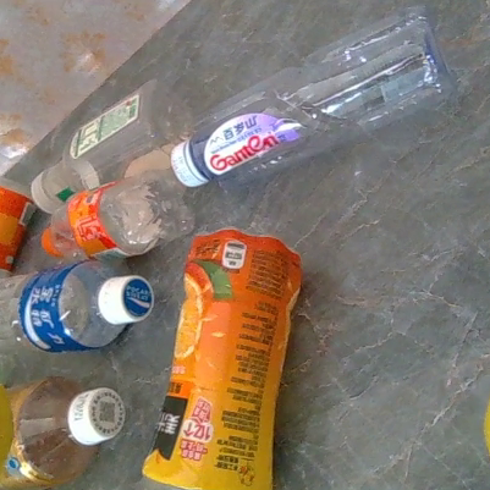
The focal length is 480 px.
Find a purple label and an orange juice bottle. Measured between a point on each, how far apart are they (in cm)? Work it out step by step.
Purple label: at (246, 137), depth ≈ 28.6 cm
Orange juice bottle: at (208, 464), depth ≈ 20.7 cm
Gap in the image plane ≈ 15.8 cm
Depth gap = 28.6 - 20.7 = 7.9 cm
Distance = √(gap in the image plane² + depth gap²) = √(15.8² + 7.9²) = 17.7 cm
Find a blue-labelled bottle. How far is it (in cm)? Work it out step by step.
Position in the image: (72, 308)
Edges: (52, 269), (69, 350)
Apparent size = √((69 - 52)² + (350 - 269)²) = 83 px
Real size ≈ 5.6 cm
Depth = focal length × real size / apparent size = 480 × 5.6 / 83 = 32.4 cm
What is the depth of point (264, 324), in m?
0.24
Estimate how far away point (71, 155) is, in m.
0.39
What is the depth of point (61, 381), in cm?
31.5
